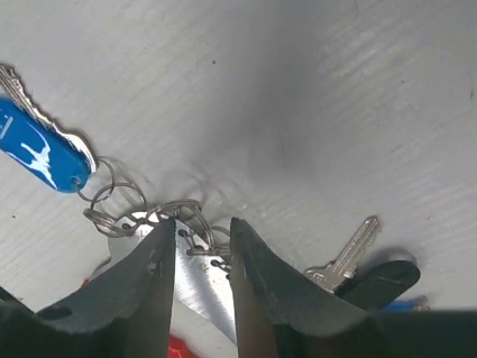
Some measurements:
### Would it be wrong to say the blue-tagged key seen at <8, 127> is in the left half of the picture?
no

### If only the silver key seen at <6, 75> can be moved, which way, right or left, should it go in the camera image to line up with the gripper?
right

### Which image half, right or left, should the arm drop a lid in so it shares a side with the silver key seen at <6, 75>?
left

